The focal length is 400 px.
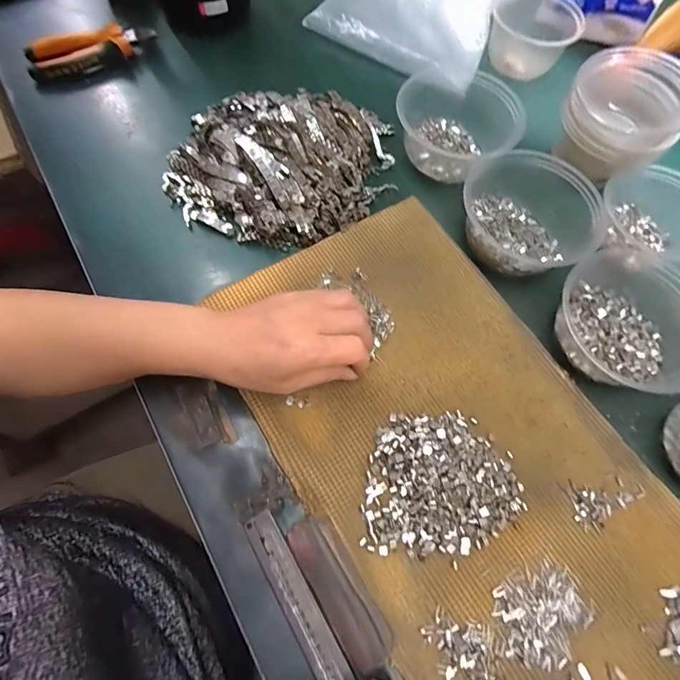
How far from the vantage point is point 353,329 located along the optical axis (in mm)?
307

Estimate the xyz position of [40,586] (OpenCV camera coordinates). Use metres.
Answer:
(-0.160, 0.132, 0.216)

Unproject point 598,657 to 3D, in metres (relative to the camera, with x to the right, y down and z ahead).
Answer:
(0.188, 0.230, 0.294)

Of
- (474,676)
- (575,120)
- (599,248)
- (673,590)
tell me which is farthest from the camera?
(575,120)

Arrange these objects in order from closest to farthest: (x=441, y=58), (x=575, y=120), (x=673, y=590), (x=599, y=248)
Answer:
(x=673, y=590)
(x=599, y=248)
(x=575, y=120)
(x=441, y=58)

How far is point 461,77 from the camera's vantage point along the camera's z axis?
1.707 feet

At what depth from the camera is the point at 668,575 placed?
31.7 cm

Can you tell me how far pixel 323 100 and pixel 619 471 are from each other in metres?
0.47

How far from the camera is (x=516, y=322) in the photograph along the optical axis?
1.300 ft

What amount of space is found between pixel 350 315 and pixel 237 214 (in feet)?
0.60

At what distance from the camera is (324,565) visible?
0.31 m

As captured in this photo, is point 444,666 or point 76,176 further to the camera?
point 76,176

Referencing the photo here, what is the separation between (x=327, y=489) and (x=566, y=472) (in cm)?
20.4

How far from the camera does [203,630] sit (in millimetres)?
338

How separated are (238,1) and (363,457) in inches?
22.73

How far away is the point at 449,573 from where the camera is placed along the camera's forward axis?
30.8 cm

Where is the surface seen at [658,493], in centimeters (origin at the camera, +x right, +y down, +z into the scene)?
(27.0, 13.0, 34.2)

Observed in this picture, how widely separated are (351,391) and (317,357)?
8.0cm

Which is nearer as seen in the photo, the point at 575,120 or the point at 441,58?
the point at 575,120

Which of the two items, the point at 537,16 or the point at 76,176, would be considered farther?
the point at 537,16

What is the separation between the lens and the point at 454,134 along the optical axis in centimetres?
48.6

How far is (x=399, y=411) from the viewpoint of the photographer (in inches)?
13.98

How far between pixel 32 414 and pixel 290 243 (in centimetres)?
77.1
